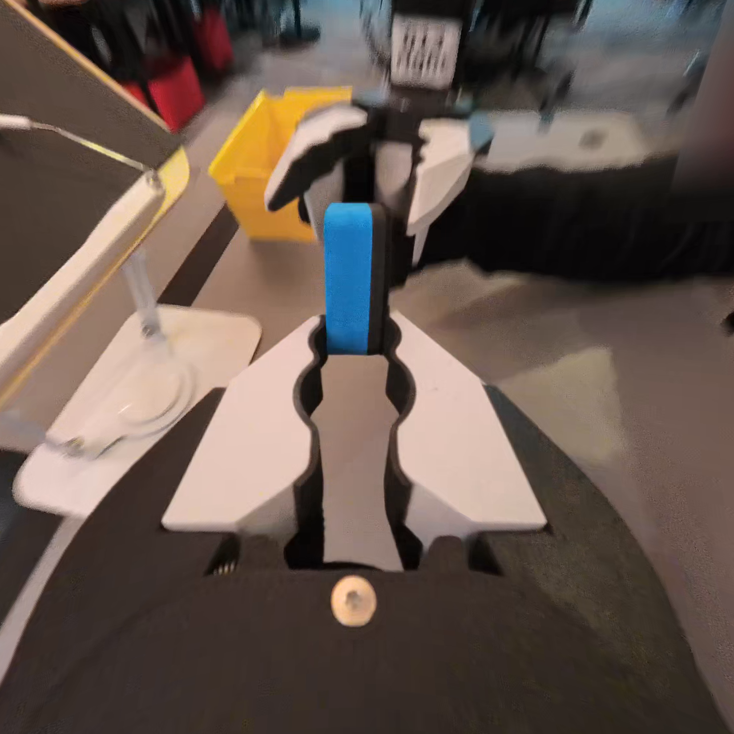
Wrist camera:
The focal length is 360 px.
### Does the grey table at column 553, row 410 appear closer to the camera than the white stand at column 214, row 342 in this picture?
yes

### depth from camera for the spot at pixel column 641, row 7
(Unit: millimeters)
2952 mm

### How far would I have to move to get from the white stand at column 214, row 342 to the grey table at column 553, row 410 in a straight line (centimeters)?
34.5 cm

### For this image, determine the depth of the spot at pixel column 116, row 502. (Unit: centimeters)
6.6 cm

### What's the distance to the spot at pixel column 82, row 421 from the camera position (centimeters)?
34.3 cm

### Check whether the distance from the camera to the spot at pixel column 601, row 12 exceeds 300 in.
no

